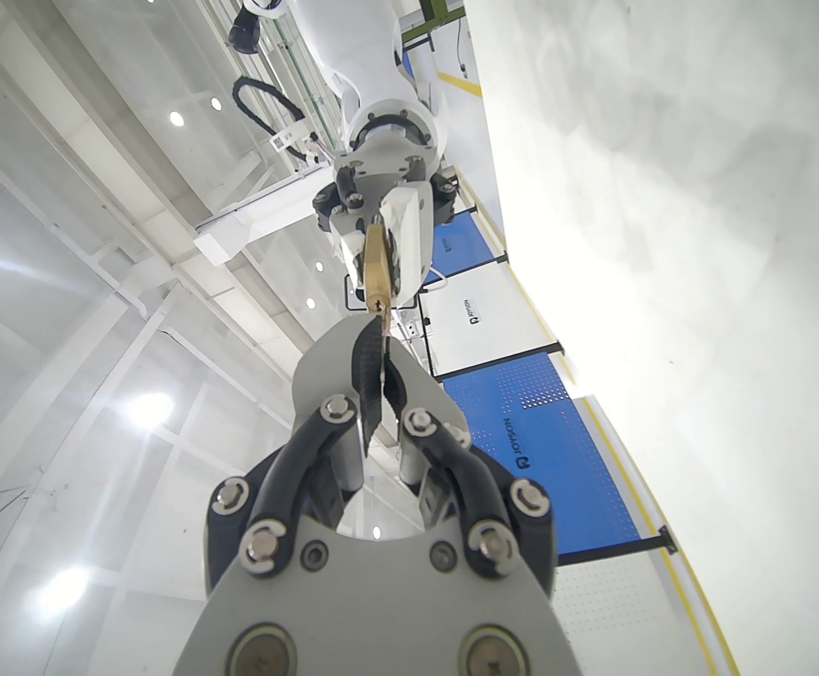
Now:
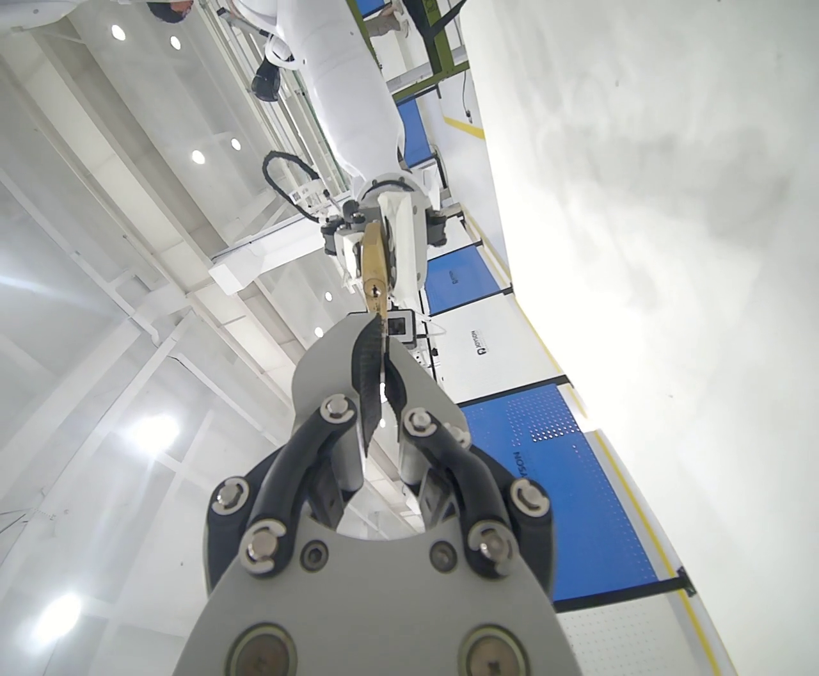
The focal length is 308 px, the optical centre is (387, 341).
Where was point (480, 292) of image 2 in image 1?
[473, 261]
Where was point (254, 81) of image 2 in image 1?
[232, 32]
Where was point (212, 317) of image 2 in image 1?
[200, 289]
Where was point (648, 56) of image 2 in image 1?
out of view
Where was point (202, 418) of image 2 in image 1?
[196, 391]
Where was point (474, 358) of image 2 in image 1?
[466, 327]
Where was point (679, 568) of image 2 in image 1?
[661, 527]
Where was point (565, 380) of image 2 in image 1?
[558, 348]
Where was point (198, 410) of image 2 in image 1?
[191, 384]
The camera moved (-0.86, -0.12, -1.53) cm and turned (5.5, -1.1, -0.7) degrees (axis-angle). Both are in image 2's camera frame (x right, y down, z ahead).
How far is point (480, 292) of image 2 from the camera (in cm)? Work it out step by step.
Same point in image 1: (473, 261)
Lens distortion: small
With the camera's turn undone = (473, 261) rotated by (-5.5, 1.1, 0.7) degrees = (478, 293)
Parallax in x = 478 - 480 = -2 px, too small to triangulate
Depth: about 362.4 cm
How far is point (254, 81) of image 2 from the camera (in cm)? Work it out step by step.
Same point in image 1: (232, 32)
Lens distortion: too large to triangulate
Depth: about 198.0 cm
